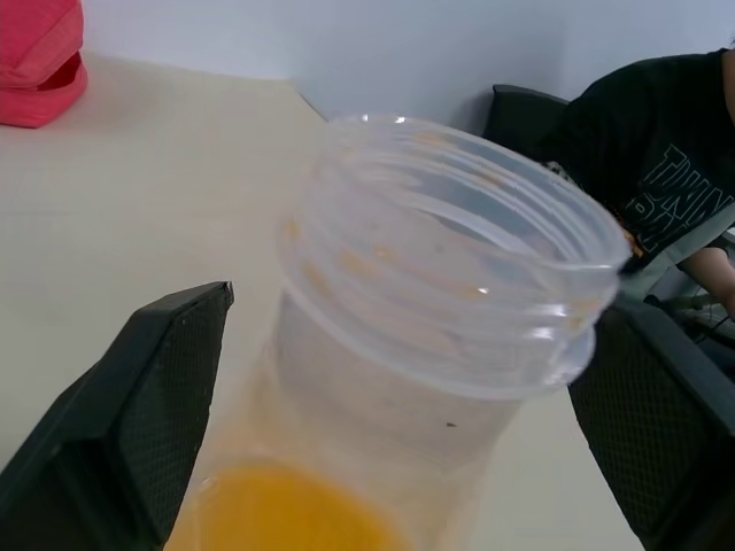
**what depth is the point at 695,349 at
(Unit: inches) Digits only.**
2.7

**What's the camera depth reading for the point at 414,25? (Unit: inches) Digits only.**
31.3

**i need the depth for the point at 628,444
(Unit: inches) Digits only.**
2.9

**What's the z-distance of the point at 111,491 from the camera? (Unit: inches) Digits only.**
2.3

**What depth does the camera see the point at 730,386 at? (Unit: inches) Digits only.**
2.5

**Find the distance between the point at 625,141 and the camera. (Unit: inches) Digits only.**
33.2

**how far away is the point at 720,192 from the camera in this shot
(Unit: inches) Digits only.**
33.3

